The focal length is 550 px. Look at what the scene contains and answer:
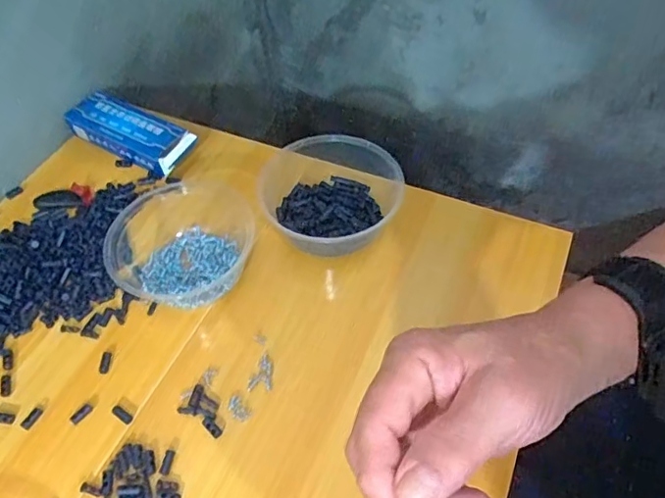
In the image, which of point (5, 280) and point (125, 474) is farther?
point (5, 280)

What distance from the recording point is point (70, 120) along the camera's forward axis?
64.3cm

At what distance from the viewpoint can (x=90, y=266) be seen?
53.8 centimetres

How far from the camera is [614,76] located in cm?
77.1

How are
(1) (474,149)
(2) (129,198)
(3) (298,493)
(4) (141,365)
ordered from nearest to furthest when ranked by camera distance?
(3) (298,493) < (4) (141,365) < (2) (129,198) < (1) (474,149)

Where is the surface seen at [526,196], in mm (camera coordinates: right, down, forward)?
(369, -100, 1045)

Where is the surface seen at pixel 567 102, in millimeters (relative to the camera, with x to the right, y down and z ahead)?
(363, -227, 848)

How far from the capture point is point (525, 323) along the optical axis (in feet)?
0.84

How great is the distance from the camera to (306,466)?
42.9 centimetres

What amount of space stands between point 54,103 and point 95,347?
331mm

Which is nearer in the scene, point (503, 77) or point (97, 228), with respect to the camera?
point (97, 228)

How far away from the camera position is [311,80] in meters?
0.99

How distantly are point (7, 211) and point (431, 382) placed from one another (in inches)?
21.55

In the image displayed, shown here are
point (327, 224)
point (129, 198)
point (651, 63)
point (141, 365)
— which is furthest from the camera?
point (651, 63)

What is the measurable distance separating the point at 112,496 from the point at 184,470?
55 millimetres

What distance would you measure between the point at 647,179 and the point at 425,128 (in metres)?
0.39

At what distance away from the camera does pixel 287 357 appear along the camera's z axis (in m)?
0.48

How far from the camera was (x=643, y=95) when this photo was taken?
78.8cm

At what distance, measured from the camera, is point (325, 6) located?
2.837ft

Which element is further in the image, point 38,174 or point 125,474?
point 38,174

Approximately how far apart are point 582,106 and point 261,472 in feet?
2.37

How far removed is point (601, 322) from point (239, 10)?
2.715 feet

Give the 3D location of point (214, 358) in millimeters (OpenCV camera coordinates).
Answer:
(-104, 96, 482)
